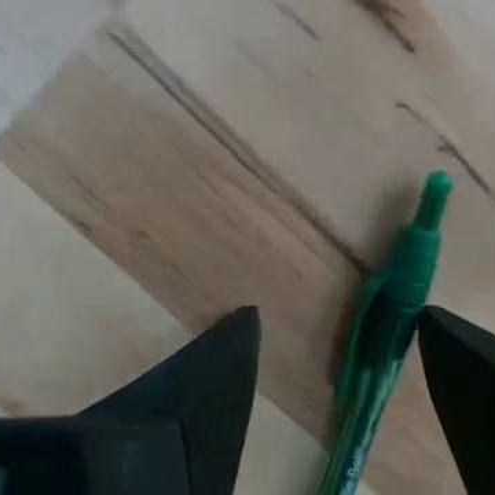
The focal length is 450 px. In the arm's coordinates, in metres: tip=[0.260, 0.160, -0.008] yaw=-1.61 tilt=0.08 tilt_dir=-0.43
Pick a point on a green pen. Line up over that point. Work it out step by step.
Green pen: at (392, 300)
Where the gripper would land: (343, 321)
Offset right in the picture ~ 0.011 m
Offset up in the picture ~ 0.008 m
Picture right, in the arm's axes = (cos(yaw), sin(yaw)) = (cos(-1.61), sin(-1.61)) = (-0.039, -0.999)
Picture up, in the arm's axes = (-sin(yaw), cos(yaw)) = (0.999, -0.039)
Move = offset right * picture right + offset up * picture up = 0.011 * (-0.039, -0.999) + 0.008 * (0.999, -0.039) = (0.008, -0.011) m
New position = tip + move = (0.260, 0.160) + (0.008, -0.011) = (0.268, 0.149) m
Distance to move = sqrt(0.008**2 + (-0.011)**2) = 0.014 m
Lined up already (within 0.02 m)? 0.014 < 0.02, so yes
